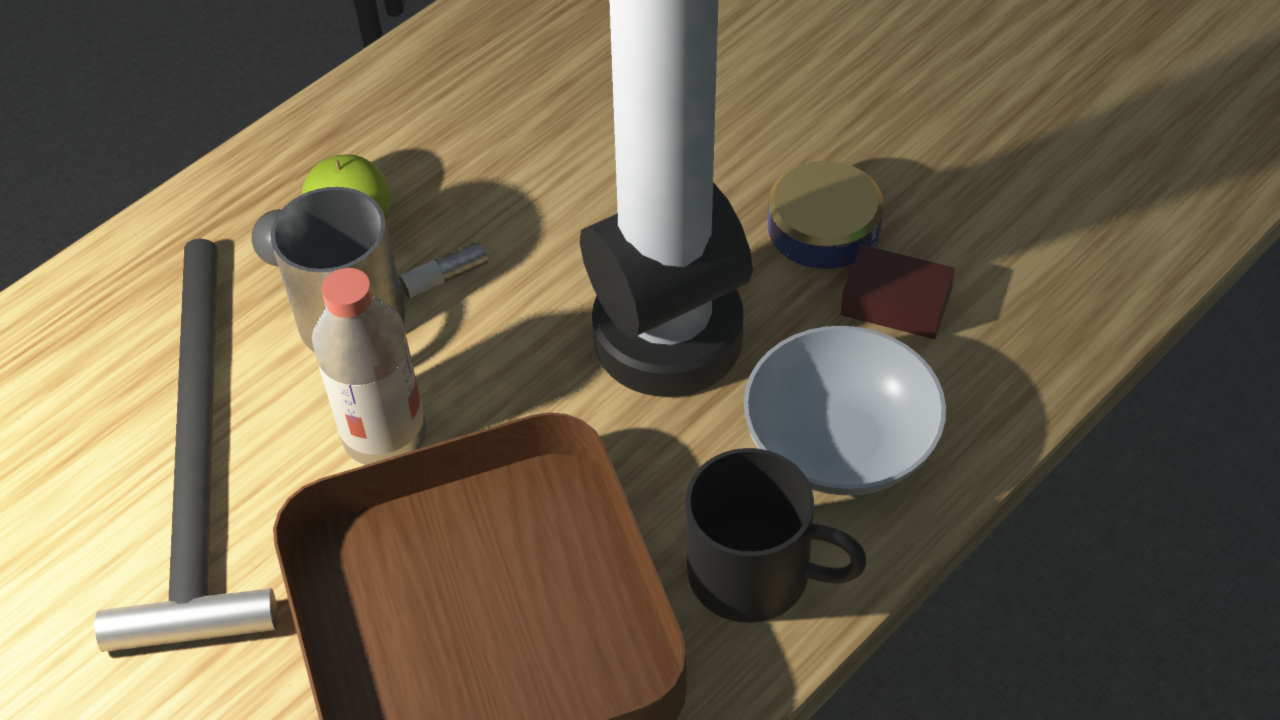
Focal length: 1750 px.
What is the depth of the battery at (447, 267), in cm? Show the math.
Physical span ≈ 6.7 cm
Endpoints: (402, 287), (484, 251)
Apparent span = √((484 - 402)² + (287 - 251)²) = 90 px
Distance from the camera = focal length · physical span / apparent span = 1750 · 6.7 / 90 = 130.3 cm
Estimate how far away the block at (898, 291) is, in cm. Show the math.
Physical span ≈ 7.2 cm
Endpoints: (848, 278), (946, 304)
Apparent span = √((946 - 848)² + (304 - 278)²) = 101 px
Distance from the camera = focal length · physical span / apparent span = 1750 · 7.2 / 101 = 124.8 cm
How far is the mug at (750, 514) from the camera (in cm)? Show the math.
Physical span ≈ 10.8 cm
Endpoints: (721, 453), (794, 604)
Apparent span = √((794 - 721)² + (604 - 453)²) = 168 px
Distance from the camera = focal length · physical span / apparent span = 1750 · 10.8 / 168 = 112.5 cm
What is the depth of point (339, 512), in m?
1.168
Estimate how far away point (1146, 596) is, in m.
2.075
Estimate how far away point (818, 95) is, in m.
1.404
